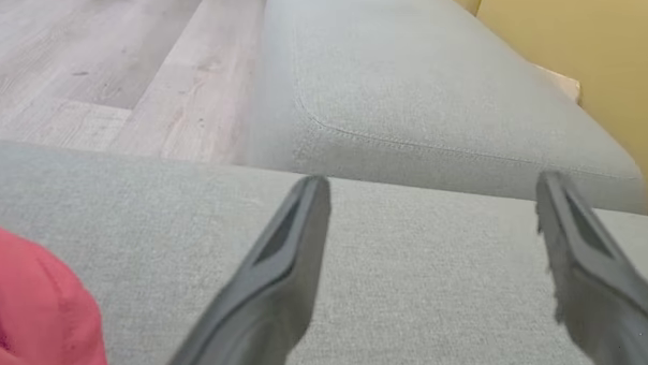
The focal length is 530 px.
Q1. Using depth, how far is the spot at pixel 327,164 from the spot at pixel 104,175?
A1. 277 millimeters.

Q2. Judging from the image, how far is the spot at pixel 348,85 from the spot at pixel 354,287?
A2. 418 millimeters.

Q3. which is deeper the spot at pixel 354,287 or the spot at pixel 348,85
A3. The spot at pixel 348,85.

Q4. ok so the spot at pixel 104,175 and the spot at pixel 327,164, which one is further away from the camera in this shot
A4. The spot at pixel 327,164.

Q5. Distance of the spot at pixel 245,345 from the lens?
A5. 73 millimeters.

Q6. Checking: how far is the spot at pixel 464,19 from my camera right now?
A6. 1238 millimeters.

